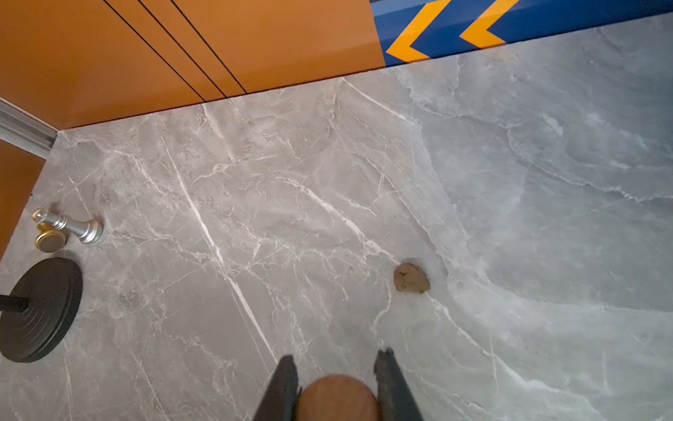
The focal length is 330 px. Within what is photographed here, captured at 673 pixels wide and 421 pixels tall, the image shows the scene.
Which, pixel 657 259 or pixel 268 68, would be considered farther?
pixel 268 68

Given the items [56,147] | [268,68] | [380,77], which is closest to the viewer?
[380,77]

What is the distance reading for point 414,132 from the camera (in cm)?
33.7

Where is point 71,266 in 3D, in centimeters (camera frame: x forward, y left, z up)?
(42.5, 33.4, -6.5)

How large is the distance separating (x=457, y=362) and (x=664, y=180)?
0.207 metres

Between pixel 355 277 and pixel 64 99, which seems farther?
pixel 64 99

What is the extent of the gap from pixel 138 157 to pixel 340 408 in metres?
0.496

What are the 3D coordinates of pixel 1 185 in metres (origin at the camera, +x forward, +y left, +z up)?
(0.540, 0.545, 0.040)

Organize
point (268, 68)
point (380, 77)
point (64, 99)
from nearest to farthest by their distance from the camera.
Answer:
point (380, 77) → point (268, 68) → point (64, 99)

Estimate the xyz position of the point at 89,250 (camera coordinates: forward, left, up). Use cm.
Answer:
(43.8, 32.2, -4.7)

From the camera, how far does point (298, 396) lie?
81 millimetres

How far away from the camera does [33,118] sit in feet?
1.813

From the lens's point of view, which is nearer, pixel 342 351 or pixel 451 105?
pixel 342 351

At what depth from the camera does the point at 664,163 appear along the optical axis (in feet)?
0.838

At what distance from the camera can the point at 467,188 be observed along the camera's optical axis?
0.987 ft

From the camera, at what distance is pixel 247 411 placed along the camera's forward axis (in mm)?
302

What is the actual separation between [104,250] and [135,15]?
0.270 meters

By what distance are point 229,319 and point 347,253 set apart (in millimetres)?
134

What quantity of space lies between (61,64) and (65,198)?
17.9 centimetres

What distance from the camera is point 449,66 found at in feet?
1.146

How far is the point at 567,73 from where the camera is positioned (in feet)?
0.998

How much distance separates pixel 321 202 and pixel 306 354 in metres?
0.134

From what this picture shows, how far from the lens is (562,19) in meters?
0.326
